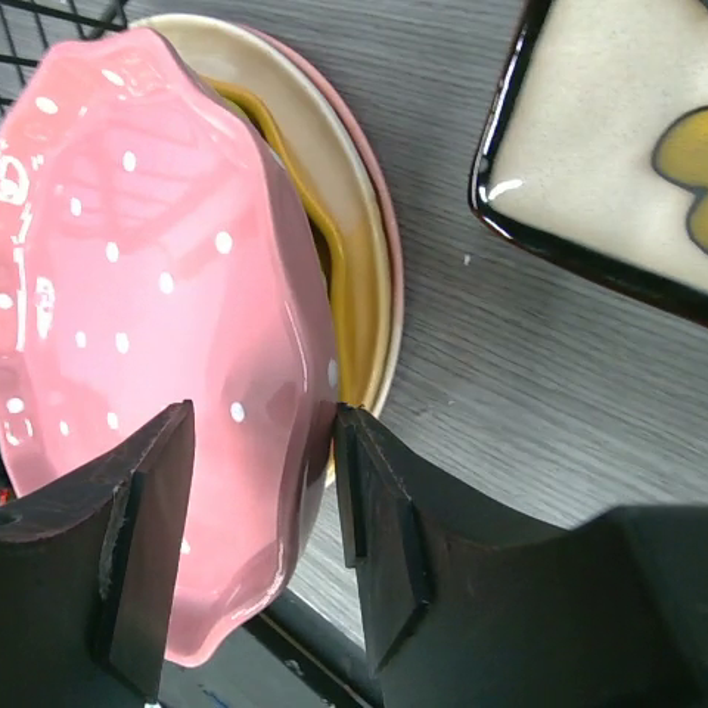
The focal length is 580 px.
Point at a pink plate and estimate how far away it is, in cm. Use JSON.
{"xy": [149, 279], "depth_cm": 18.0}
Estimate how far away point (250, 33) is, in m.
0.196
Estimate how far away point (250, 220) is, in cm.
14.6
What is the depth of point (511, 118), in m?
0.131
